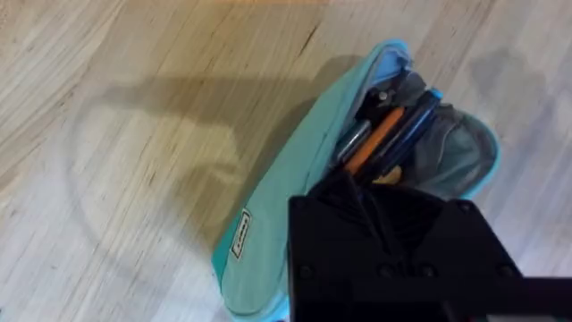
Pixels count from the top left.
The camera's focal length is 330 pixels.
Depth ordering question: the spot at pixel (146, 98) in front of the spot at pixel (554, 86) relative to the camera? Yes
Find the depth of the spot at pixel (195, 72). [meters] 0.272m
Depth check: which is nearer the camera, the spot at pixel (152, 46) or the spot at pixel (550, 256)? The spot at pixel (152, 46)
